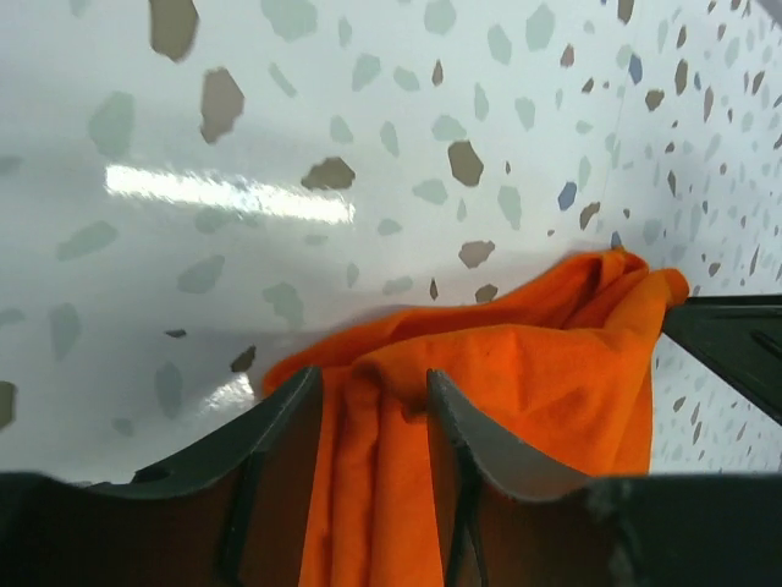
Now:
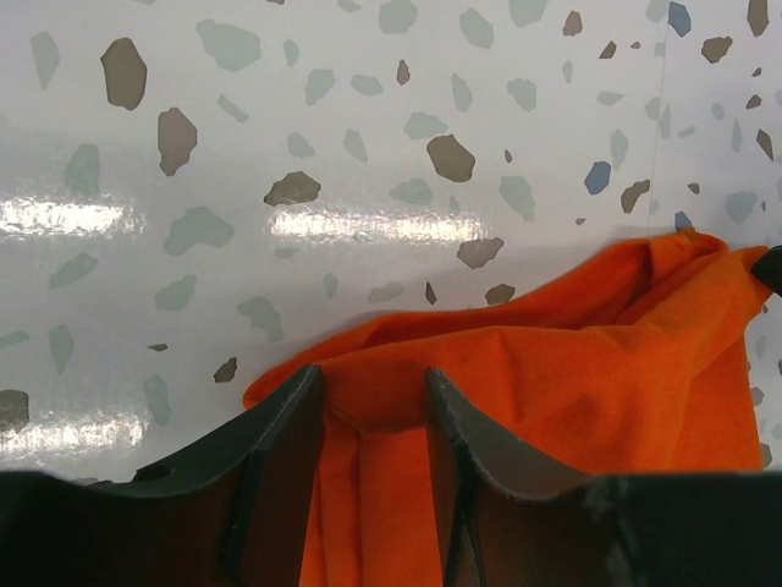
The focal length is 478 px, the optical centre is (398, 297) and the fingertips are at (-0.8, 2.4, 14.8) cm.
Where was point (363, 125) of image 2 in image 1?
[399, 119]
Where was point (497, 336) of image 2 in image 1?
[513, 334]
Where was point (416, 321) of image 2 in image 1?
[424, 315]
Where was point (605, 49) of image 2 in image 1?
[586, 84]
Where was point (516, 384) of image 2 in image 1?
[524, 377]
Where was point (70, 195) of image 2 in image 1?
[94, 150]
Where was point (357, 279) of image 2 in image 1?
[375, 271]
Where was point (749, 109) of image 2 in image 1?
[666, 153]
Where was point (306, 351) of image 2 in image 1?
[323, 341]
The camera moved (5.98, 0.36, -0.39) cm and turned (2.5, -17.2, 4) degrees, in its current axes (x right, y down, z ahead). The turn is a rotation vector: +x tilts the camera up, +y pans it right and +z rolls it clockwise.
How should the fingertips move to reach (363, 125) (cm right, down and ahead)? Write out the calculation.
Match in image 1: (399, 119)
Lens distortion: small
With the camera's turn undone = (399, 119) rotated by (-2.5, 17.2, -4) degrees = (533, 131)
Shift in x = 533 - 363 = 170 px
Pixels from centre = 533 - 398 = 135 px
Depth = (focal length × move right - pixels from centre × move ahead) / shift = (478 × 5.98 - 135 × (-0.39)) / 170 = (2858.44 - (-52.65)) / 170 = 2911.09 / 170 = 17.1 cm
Right of the camera = (x - centre x) × depth / focal length = (363 - 398) × 17.1 / 478 = -1.3 cm
Down from the camera = (y - centre y) × depth / focal length = (125 - 297) × 17.1 / 478 = -6.2 cm
From the fingertips = (right, down, depth) - fingertips = (-1.3, -6.2, 17.1) - (-0.8, 2.4, 14.8) = (-0.5, -8.6, 2.3) cm
Between the fingers? no
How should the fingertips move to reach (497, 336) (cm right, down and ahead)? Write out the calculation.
Match in image 1: (513, 334)
Lens distortion: small
With the camera's turn undone = (513, 334) rotated by (-2.5, 17.2, -4) degrees = (687, 347)
Shift in x = 687 - 497 = 190 px
Pixels from centre = 687 - 398 = 289 px
Depth = (focal length × move right - pixels from centre × move ahead) / shift = (478 × 5.98 - 289 × (-0.39)) / 190 = (2858.44 - (-112.71)) / 190 = 2971.15 / 190 = 15.6 cm
Right of the camera = (x - centre x) × depth / focal length = (497 - 398) × 15.6 / 478 = 3.2 cm
Down from the camera = (y - centre y) × depth / focal length = (336 - 297) × 15.6 / 478 = 1.3 cm
From the fingertips = (right, down, depth) - fingertips = (3.2, 1.3, 15.6) - (-0.8, 2.4, 14.8) = (4.0, -1.1, 0.8) cm
Between the fingers? maybe
